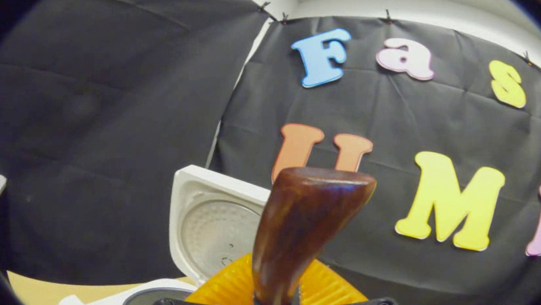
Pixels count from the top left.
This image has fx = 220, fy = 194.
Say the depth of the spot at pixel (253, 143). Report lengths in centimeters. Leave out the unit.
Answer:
77.5
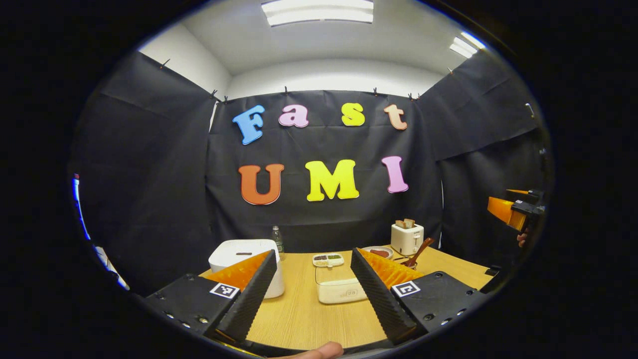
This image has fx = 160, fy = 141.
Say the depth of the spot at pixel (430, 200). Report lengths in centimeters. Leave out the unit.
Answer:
102.5
